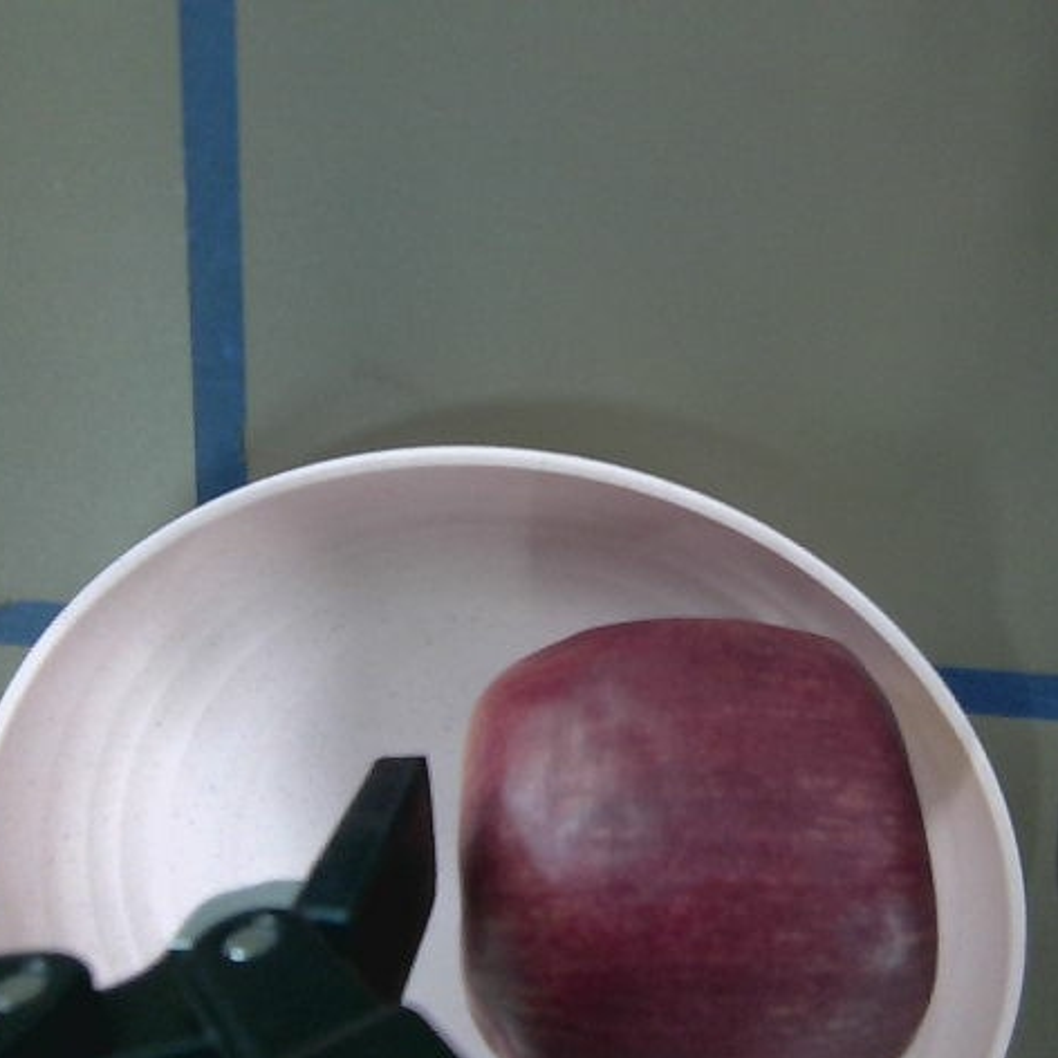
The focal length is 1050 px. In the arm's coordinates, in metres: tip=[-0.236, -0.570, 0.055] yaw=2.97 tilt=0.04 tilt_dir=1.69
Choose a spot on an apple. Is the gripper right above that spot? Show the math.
Apple: at (698, 884)
Spot straight below the gripper: (744, 788)
Offset right in the image ≈ -0.007 m
Offset up in the image ≈ 0.001 m
Image right, in the arm's axes = (cos(yaw), sin(yaw)) = (cos(2.97), sin(2.97)) = (-0.985, 0.171)
Image up, in the arm's axes = (-sin(yaw), cos(yaw)) = (-0.171, -0.985)
Move = offset right * image right + offset up * image up = -0.007 * (-0.985, 0.171) + 0.001 * (-0.171, -0.985) = (0.007, -0.002) m
New position = tip + move = (-0.236, -0.570) + (0.007, -0.002) = (-0.229, -0.572) m
Distance to move = sqrt(0.007^2 + (-0.002)^2) = 0.007 m
Lined up (within 0.02 m)? 0.007 < 0.02, so yes
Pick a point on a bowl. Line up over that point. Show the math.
Bowl: at (314, 626)
Spot straight below the gripper: (744, 788)
Offset right in the image ≈ -0.079 m
Offset up in the image ≈ 0.011 m
Image right, in the arm's axes = (cos(yaw), sin(yaw)) = (cos(2.97), sin(2.97)) = (-0.985, 0.171)
Image up, in the arm's axes = (-sin(yaw), cos(yaw)) = (-0.171, -0.985)
Move = offset right * image right + offset up * image up = -0.079 * (-0.985, 0.171) + 0.011 * (-0.171, -0.985) = (0.076, -0.024) m
New position = tip + move = (-0.236, -0.570) + (0.076, -0.024) = (-0.160, -0.594) m
Distance to move = sqrt(0.076^2 + (-0.024)^2) = 0.080 m
Lined up to begin with (within 0.02 m)? 0.080 >= 0.02, so no
